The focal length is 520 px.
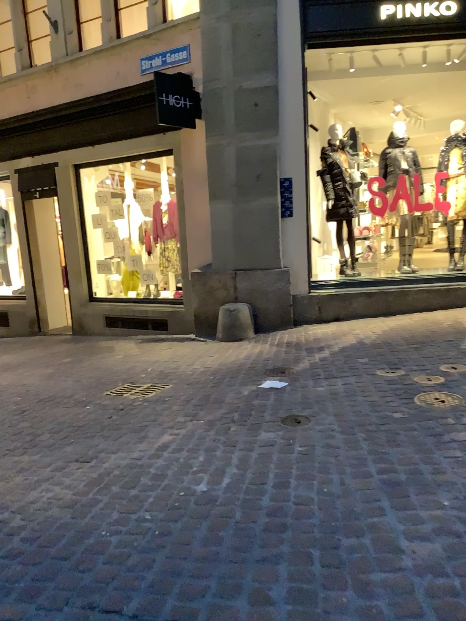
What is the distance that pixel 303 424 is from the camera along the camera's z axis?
3105 mm

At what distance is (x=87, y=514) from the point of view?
2.26 meters

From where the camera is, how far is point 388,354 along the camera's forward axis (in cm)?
443

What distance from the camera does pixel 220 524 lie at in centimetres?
208

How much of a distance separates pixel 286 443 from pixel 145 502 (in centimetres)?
88

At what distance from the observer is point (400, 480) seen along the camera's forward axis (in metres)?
2.29

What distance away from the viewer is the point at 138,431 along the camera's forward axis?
3268 millimetres

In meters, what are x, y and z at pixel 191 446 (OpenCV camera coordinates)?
(-0.23, 0.82, 2.95)

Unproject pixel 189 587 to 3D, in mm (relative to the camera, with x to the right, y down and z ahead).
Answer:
(-142, 944, 1715)

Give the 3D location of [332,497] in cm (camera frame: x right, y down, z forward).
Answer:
(43, 83, 221)

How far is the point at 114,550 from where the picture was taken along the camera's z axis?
1.96 metres

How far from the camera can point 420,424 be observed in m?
2.89

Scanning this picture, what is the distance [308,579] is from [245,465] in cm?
94

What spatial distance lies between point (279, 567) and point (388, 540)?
0.41 metres

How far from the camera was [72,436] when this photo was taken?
10.8ft

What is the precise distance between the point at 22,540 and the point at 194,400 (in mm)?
1824
